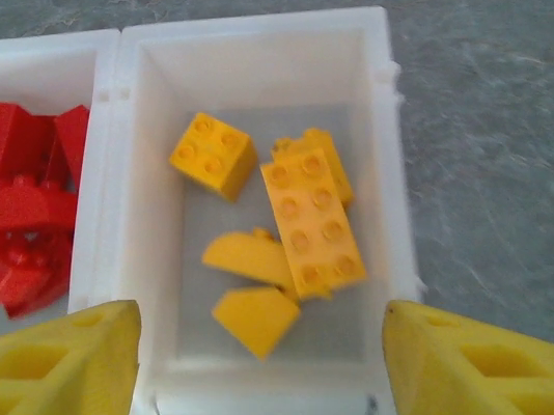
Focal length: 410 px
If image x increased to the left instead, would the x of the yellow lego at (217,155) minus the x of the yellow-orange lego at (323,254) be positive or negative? positive
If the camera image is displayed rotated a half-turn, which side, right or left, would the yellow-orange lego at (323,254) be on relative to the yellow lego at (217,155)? left
